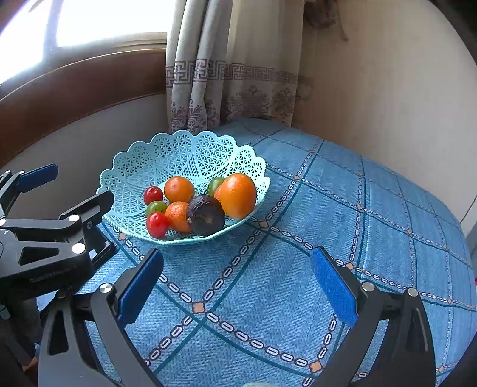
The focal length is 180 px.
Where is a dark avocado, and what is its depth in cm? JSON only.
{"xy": [206, 215], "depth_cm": 17.2}
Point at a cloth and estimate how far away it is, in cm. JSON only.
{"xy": [237, 309], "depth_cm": 14.6}
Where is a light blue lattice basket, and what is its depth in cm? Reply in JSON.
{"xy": [201, 157], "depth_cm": 29.6}
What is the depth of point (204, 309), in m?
0.144
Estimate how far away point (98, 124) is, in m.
0.265
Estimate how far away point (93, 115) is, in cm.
24.6
